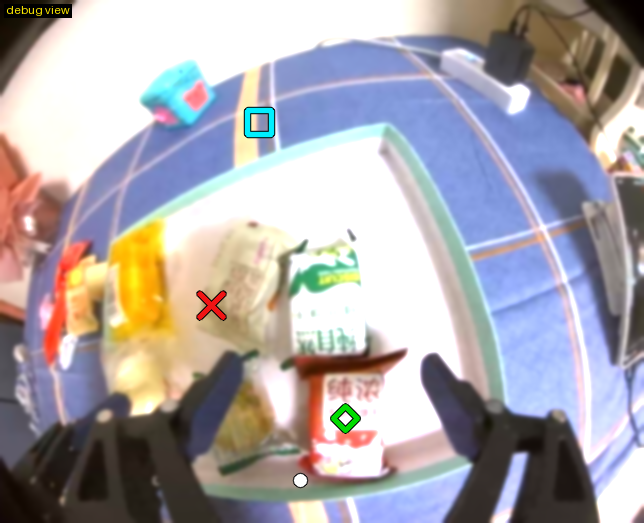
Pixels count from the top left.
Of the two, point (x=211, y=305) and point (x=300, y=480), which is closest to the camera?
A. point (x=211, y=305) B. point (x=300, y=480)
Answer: B. point (x=300, y=480)
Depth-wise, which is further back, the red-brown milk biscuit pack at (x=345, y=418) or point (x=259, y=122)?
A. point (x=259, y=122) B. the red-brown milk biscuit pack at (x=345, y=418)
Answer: A. point (x=259, y=122)
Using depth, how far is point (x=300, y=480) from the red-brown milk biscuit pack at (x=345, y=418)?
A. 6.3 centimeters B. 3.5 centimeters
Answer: A. 6.3 centimeters
